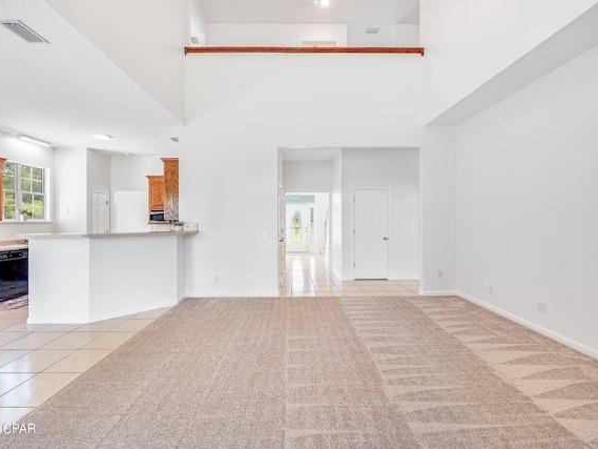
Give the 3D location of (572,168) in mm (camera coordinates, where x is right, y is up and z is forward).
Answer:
(2715, 554, 3243)

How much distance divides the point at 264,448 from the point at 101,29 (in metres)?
3.67

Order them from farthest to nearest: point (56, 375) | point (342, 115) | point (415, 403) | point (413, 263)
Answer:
point (413, 263) → point (342, 115) → point (56, 375) → point (415, 403)

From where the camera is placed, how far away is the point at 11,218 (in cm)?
603

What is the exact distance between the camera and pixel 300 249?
44.0ft

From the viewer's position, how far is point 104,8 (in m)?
3.04

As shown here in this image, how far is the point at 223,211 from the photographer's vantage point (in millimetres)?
5427

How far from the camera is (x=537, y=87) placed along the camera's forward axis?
12.0 ft

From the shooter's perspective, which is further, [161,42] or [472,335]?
[161,42]

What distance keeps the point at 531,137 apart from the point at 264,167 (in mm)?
3673

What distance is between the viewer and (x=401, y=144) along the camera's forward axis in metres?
5.49

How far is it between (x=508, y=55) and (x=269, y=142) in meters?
3.39

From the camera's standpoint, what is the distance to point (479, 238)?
4838 mm

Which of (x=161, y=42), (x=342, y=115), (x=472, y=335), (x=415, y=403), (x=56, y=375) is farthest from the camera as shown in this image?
(x=342, y=115)

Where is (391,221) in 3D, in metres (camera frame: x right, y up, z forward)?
(2.04, 0.07, 7.15)

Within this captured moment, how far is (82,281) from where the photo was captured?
4.04m

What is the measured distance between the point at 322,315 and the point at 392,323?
916 mm

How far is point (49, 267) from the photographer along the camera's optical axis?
4.01 metres

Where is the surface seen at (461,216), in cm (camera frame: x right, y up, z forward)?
(265, 14, 530)

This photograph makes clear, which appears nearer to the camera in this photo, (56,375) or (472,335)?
(56,375)

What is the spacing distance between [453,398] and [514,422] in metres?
0.37

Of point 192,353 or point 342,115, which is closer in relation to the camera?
point 192,353

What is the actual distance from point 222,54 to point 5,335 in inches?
194
